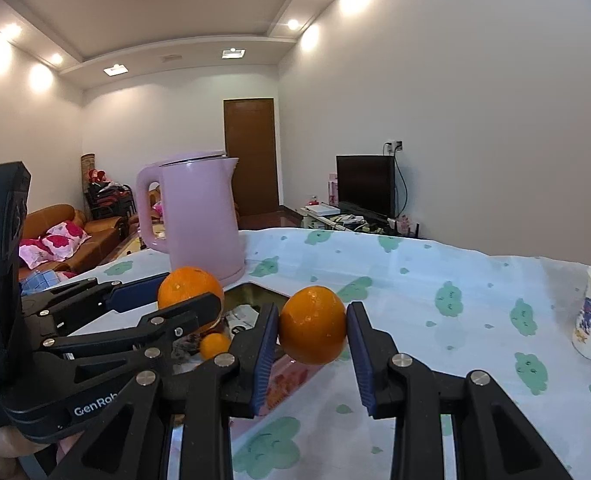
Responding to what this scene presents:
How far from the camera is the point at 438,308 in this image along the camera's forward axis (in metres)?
0.322

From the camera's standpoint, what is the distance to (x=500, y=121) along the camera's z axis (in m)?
0.937

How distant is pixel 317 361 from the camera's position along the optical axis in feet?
0.383

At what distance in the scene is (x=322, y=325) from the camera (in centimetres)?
11.4

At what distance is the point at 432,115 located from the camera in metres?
1.366

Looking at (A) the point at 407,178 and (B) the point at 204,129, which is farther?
(B) the point at 204,129

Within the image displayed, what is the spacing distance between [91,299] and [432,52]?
1.894 meters

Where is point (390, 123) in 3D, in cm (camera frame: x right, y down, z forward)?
(70.2, -87.2, 175.9)

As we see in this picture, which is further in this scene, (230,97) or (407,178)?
(230,97)

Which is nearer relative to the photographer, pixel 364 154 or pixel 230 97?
pixel 364 154

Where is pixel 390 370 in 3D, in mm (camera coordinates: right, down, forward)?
(29, 40, 71)

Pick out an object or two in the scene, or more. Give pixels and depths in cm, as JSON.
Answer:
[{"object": "smaller orange", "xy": [313, 324], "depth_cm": 11.4}, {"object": "patterned tablecloth", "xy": [472, 302], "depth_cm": 31.3}]

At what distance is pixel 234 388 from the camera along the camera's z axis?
69 millimetres

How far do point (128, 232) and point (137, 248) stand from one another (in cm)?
182.7

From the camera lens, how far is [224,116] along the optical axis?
3.997m

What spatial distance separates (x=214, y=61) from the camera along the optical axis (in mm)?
3518

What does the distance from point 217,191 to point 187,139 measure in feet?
13.585
